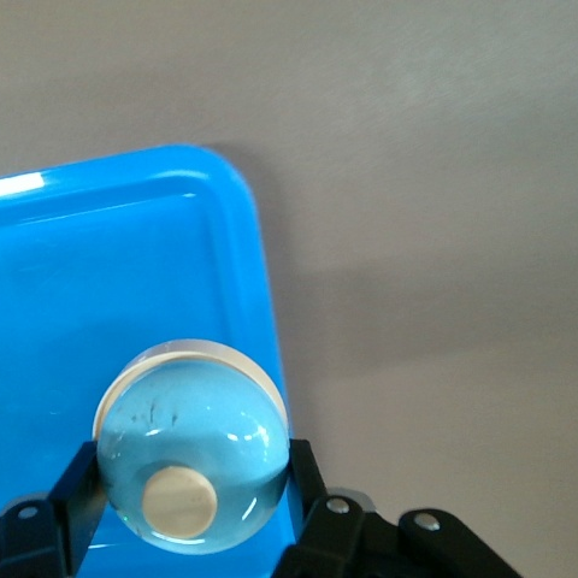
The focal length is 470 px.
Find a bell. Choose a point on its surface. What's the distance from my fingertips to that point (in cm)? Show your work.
Where the fingertips would meet: at (195, 460), depth ≈ 16.4 cm
Bell: at (193, 422), depth ≈ 12.0 cm
Ahead = object depth − fingertip depth = 12.0 − 16.4 = -4.4 cm
Right of the fingertips ≈ 0.2 cm
Down from the fingertips ≈ -2.6 cm
Straight-line distance = √(ahead² + right² + down²) = √((-4.4)² + 0.2² + (-2.6)²) = 5.1 cm
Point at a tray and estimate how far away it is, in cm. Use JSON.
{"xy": [19, 313], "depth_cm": 26.8}
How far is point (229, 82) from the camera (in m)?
0.234
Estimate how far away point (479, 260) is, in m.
0.251
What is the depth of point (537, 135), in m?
0.234
